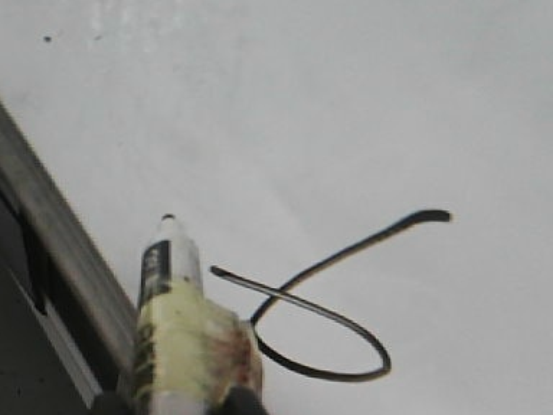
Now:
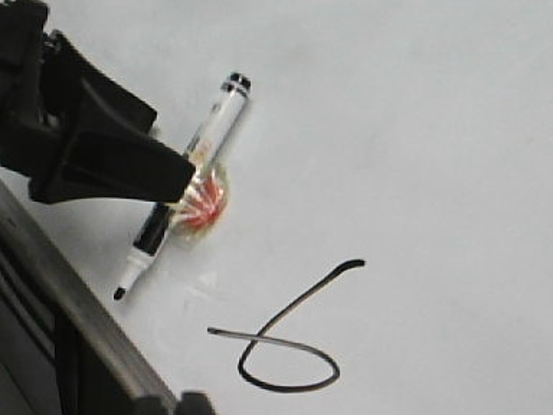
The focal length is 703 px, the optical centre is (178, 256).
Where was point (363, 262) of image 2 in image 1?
[448, 216]
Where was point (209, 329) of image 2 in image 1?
[213, 268]
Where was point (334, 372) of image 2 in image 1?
[384, 364]
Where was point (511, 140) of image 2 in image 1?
out of view
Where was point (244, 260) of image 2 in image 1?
[273, 179]
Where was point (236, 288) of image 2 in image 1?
[258, 219]
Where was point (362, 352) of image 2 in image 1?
[426, 342]
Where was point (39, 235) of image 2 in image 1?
out of view
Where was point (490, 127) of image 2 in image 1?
out of view
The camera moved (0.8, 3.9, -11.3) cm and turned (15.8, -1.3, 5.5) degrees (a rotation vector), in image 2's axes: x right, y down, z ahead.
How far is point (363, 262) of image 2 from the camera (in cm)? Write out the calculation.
In image 1: (448, 216)
Lens distortion: small
Corrected for the turn = (448, 216) rotated by (-15.8, 1.3, -5.5) degrees = (476, 385)
Disparity in y = 385 - 262 = 123 px
Pixels from centre = 385 - 256 = 129 px
Depth = (focal length · move down - pixels from centre · move ahead) / disparity = (703 · 3.9 - 129 · (-11.3)) / 123 = (2741.7 - (-1457.7)) / 123 = 4199.4 / 123 = 34.1 cm
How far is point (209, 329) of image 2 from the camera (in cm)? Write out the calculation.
In image 1: (213, 268)
Lens distortion: small
Corrected for the turn = (213, 268) rotated by (-15.8, 1.3, -5.5) degrees = (242, 463)
Disparity in y = 463 - 329 = 134 px
Pixels from centre = 463 - 256 = 207 px
Depth = (focal length · move down - pixels from centre · move ahead) / disparity = (703 · 3.9 - 207 · (-11.3)) / 134 = (2741.7 - (-2339.1)) / 134 = 5080.8 / 134 = 37.9 cm
